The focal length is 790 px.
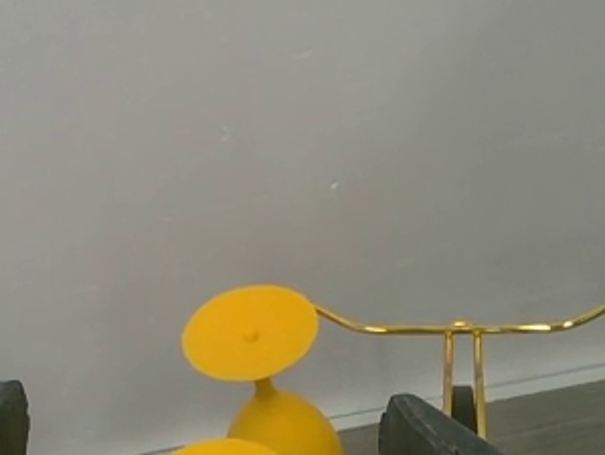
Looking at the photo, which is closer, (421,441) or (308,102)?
(421,441)

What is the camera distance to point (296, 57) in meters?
0.520

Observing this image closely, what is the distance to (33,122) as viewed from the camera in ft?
1.686

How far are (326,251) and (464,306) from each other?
0.134 metres

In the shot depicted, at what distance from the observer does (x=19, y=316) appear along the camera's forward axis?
0.600 m

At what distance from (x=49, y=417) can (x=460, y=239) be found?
1.239 ft

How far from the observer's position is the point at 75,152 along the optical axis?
0.531 m

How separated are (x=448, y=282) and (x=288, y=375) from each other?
0.511 ft

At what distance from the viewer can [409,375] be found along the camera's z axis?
700 millimetres

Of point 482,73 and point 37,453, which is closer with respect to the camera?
point 482,73

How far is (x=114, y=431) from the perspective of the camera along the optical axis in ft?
2.256

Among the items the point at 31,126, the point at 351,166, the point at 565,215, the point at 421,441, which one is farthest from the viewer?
the point at 565,215

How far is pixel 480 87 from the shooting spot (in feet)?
1.816

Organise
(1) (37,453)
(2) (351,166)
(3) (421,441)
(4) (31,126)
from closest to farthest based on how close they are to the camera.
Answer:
(3) (421,441), (4) (31,126), (2) (351,166), (1) (37,453)

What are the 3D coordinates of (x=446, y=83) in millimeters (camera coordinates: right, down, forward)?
(93, -93, 548)

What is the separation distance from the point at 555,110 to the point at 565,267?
144 mm

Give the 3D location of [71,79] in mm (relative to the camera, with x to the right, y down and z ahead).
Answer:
(-147, -94, 503)

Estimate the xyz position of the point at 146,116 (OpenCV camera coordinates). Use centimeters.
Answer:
(-10.3, -7.3, 52.6)

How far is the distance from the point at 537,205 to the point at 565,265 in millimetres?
70

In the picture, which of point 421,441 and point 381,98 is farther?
point 381,98

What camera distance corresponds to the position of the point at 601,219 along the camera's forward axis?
634 millimetres

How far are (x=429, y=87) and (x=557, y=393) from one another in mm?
308

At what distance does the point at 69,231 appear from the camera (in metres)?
0.565
